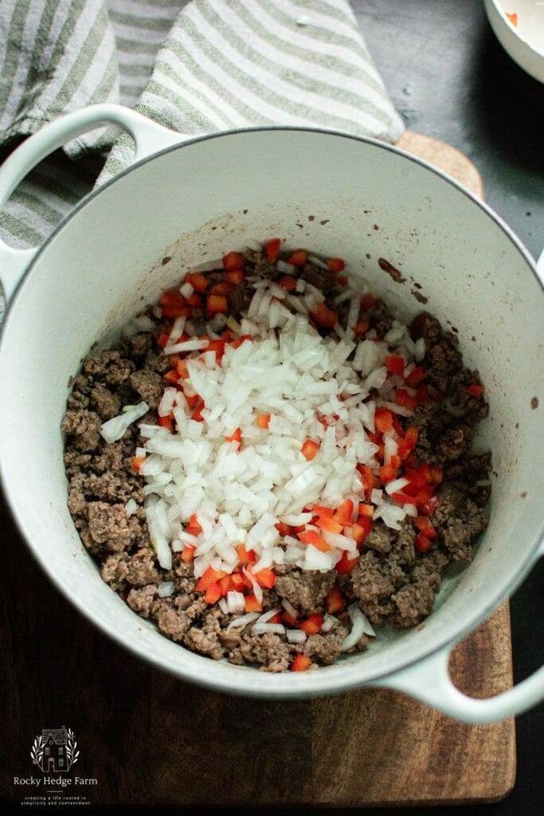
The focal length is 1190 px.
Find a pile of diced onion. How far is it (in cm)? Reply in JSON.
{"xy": [271, 449], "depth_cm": 58.2}
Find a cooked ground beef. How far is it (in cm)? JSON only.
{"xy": [381, 551], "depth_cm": 56.7}
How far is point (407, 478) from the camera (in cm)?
58.4
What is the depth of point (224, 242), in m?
0.61
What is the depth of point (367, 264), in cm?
61.4
